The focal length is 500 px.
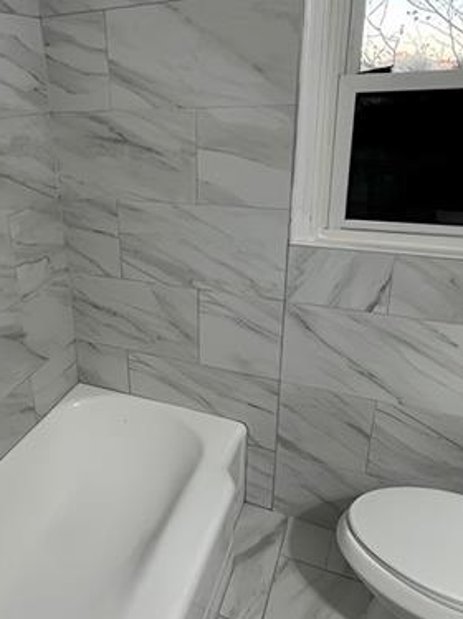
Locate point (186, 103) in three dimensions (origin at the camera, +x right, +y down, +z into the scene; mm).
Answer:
(-136, -576, 1342)

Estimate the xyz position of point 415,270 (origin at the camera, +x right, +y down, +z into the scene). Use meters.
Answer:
(0.45, -0.11, 1.39)

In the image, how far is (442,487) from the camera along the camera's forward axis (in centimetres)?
162

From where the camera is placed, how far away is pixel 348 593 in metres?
1.63

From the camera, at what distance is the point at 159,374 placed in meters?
1.74

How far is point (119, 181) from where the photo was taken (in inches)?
58.4

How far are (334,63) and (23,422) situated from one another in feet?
4.61

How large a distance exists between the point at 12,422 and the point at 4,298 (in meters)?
0.42

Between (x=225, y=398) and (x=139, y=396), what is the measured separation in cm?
33

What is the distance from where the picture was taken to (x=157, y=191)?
1.46 m

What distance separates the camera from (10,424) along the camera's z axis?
4.94 ft

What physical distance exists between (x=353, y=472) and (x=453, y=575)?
0.48 m

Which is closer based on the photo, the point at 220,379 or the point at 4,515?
the point at 4,515

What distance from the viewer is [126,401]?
1.79m

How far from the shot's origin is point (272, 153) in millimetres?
1347

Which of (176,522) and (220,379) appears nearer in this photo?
(176,522)

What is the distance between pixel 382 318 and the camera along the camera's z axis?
57.6 inches

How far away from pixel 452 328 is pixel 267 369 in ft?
1.69

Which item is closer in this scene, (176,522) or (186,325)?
(176,522)

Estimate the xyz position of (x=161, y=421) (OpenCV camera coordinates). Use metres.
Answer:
(-0.26, 0.38, 1.72)

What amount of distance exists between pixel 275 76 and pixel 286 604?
1485mm
